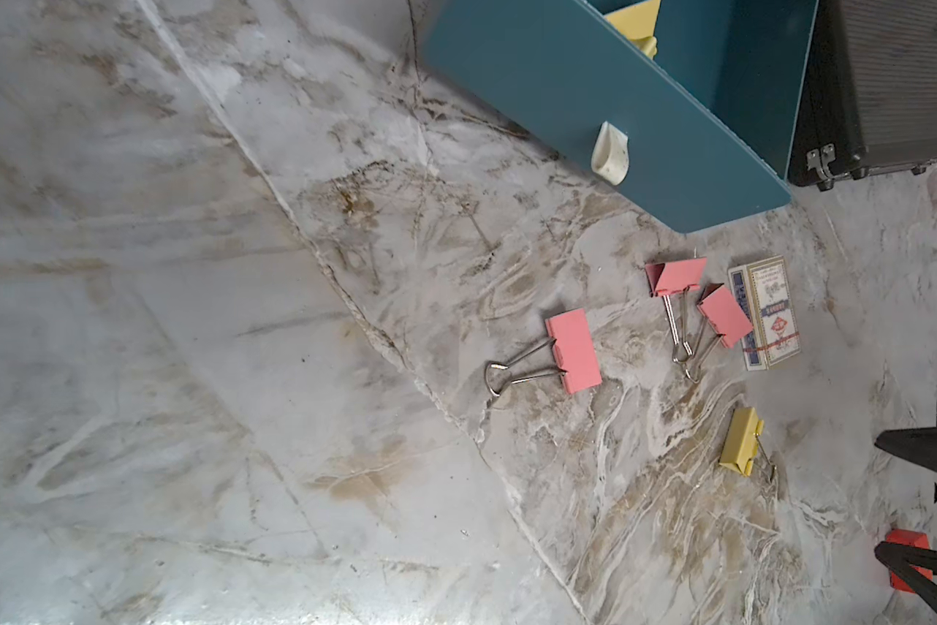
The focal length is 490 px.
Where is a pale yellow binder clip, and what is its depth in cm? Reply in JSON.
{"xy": [742, 442], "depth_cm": 40.9}
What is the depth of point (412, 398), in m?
0.288
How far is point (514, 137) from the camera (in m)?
0.332
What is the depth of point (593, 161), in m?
0.232
